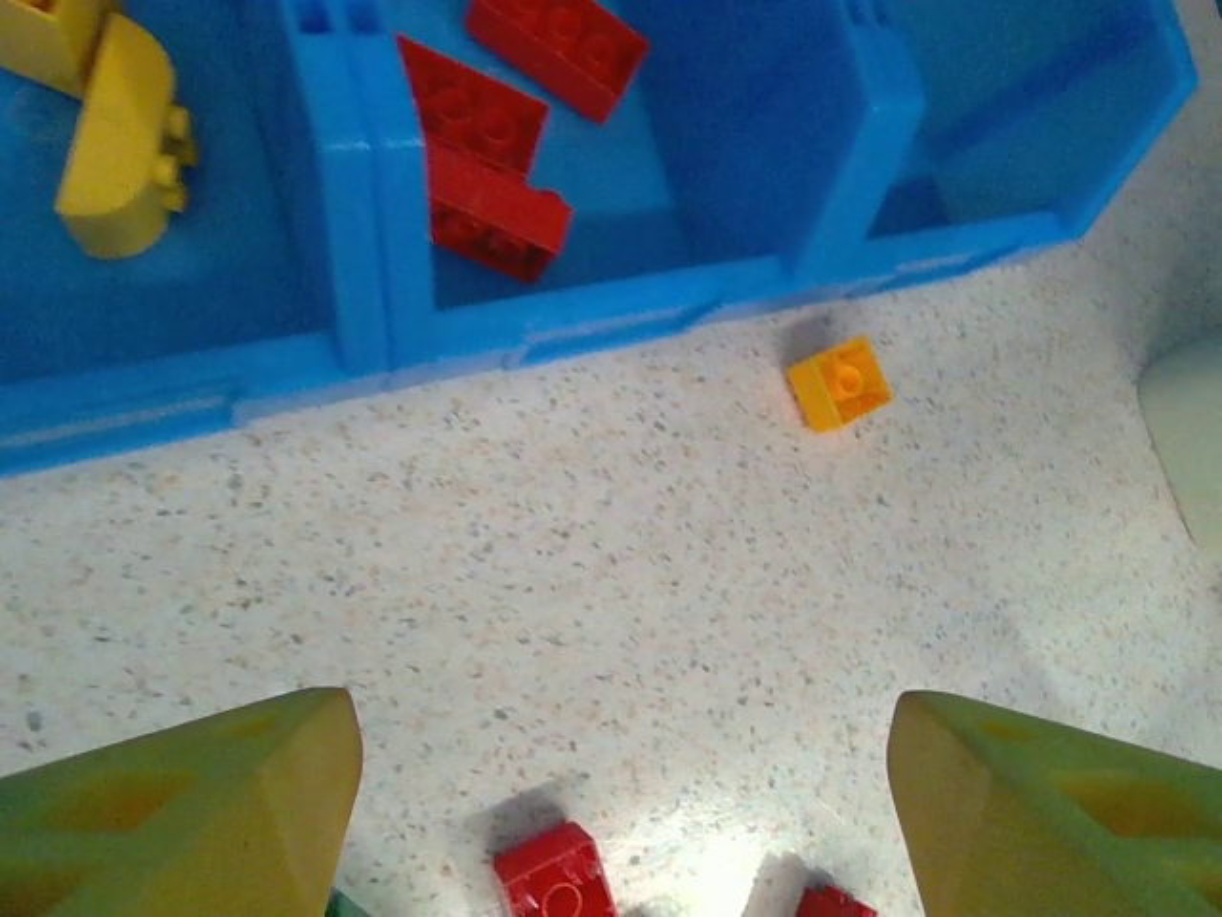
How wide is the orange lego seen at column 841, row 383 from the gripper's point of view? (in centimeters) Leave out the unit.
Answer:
3.9
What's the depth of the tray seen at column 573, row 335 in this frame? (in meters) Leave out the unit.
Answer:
0.242
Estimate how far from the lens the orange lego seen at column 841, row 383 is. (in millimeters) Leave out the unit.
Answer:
318
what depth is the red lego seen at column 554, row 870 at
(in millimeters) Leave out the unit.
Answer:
236
